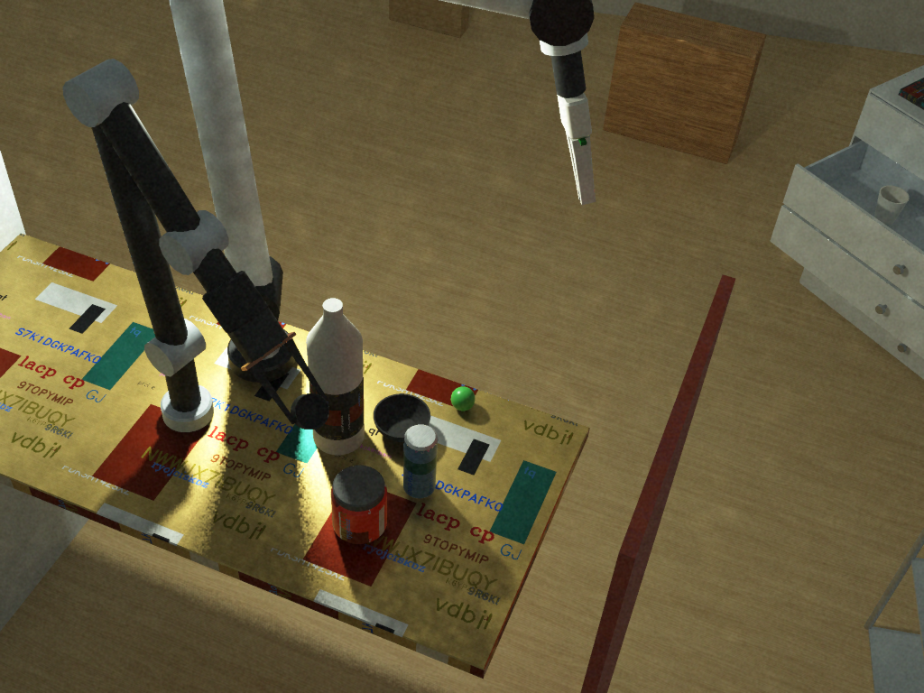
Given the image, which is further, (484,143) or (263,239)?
(484,143)

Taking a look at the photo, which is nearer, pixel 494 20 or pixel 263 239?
pixel 263 239

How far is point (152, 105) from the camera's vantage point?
161.14 inches

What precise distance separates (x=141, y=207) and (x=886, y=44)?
12.706 feet

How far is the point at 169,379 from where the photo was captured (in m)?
1.831

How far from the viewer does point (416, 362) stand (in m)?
3.274

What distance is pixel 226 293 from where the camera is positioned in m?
1.576

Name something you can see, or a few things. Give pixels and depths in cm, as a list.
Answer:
- can [420, 461]: 175.2 cm
- jar [359, 504]: 169.1 cm

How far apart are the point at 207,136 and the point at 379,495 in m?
0.593

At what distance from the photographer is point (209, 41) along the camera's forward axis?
1516 millimetres

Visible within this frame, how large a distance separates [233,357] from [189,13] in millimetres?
678

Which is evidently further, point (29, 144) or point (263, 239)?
point (29, 144)

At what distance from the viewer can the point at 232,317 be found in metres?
1.584

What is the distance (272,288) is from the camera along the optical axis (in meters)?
1.870

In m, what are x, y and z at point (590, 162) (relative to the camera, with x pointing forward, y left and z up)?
(1.731, -0.200, 0.285)

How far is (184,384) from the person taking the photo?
72.32 inches

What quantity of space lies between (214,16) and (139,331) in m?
0.744

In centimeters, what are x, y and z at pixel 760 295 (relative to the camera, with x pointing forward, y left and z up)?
(354.7, -94.9, 16.2)
